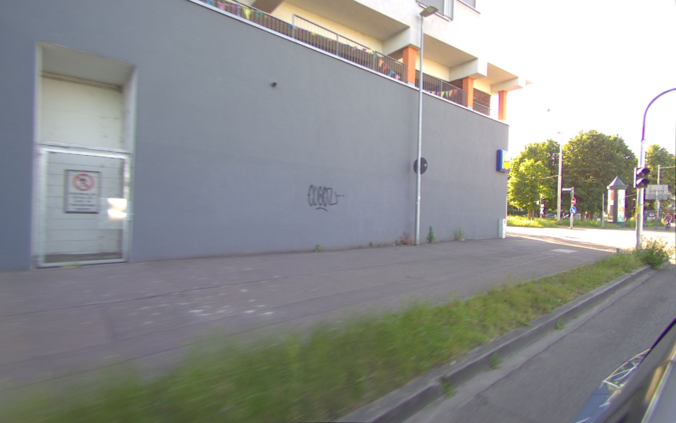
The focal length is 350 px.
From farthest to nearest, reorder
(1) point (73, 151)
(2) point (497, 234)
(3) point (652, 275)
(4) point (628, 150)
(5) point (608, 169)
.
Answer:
(4) point (628, 150) > (5) point (608, 169) > (2) point (497, 234) > (3) point (652, 275) > (1) point (73, 151)

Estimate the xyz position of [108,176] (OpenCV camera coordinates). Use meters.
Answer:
(-5.38, -0.72, 8.37)

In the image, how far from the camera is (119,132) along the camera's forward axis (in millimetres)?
8589

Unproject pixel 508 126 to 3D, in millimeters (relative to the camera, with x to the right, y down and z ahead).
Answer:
(8834, -3920, 17601)

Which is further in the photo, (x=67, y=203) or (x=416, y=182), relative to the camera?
(x=416, y=182)

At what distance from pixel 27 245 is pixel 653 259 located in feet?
48.9

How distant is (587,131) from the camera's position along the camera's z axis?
4993 cm

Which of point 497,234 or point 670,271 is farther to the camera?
point 497,234

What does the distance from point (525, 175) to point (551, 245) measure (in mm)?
38243

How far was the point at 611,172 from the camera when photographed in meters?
46.0

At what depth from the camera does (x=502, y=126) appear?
17.1 meters

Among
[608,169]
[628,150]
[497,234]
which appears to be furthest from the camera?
[628,150]

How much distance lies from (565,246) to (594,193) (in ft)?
145

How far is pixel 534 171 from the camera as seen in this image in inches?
1816

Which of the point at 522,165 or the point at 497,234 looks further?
the point at 522,165

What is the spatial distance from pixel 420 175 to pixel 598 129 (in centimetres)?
4810

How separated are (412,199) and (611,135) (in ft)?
183

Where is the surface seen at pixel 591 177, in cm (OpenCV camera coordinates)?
(3511, -390, 4761)

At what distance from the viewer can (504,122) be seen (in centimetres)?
1745

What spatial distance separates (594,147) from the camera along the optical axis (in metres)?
46.7

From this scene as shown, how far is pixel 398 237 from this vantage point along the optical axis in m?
12.4

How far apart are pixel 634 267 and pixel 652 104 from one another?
804 cm

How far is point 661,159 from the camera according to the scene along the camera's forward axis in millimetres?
67677
